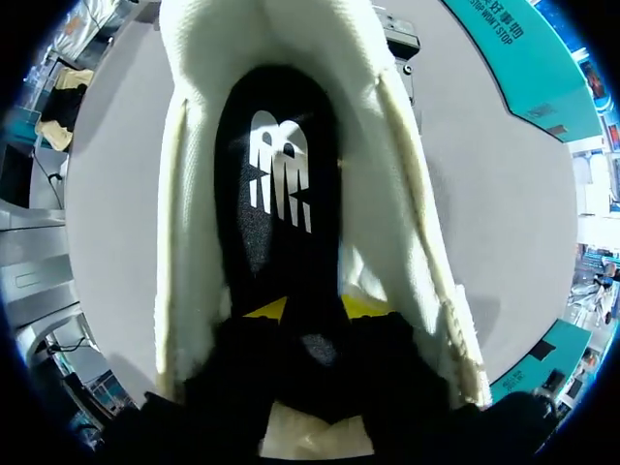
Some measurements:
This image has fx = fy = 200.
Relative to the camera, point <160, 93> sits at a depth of 5 inches.
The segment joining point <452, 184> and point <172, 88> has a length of 10 inches.
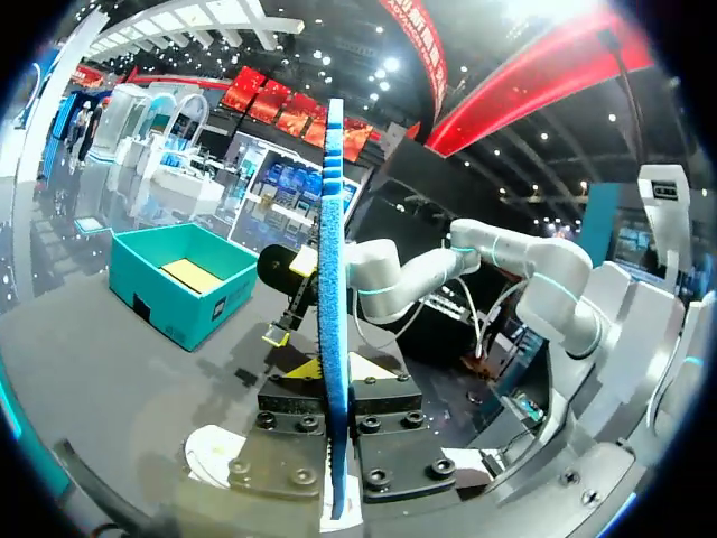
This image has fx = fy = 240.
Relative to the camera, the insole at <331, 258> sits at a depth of 3 inches.
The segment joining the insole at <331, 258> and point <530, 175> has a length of 258 inches.
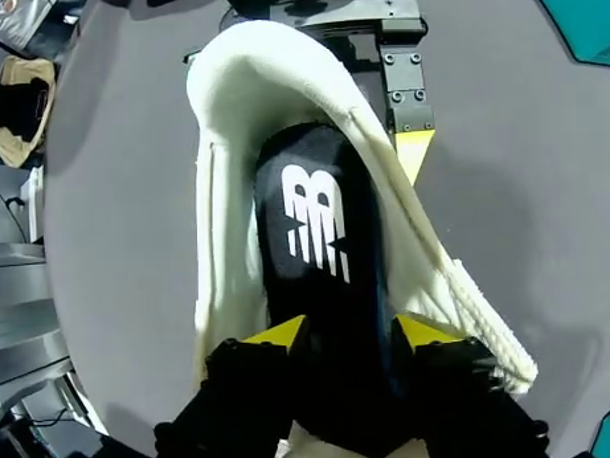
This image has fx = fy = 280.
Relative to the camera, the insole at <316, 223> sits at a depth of 4 inches.
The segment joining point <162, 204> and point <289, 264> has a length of 6 inches.
